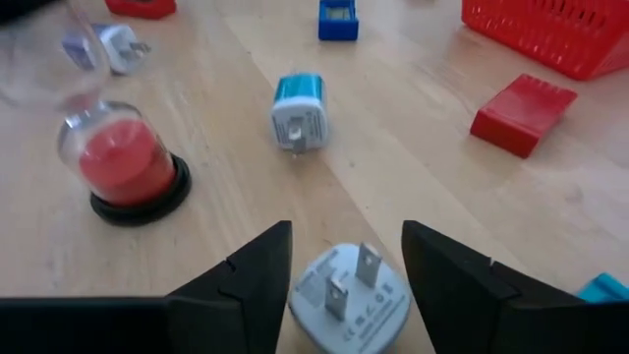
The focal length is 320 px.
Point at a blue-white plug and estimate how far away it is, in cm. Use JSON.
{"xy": [298, 111], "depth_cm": 16.3}
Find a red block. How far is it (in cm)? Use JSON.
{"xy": [520, 112], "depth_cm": 17.8}
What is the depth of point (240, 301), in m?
0.057
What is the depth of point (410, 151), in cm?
18.1
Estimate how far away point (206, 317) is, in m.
0.044
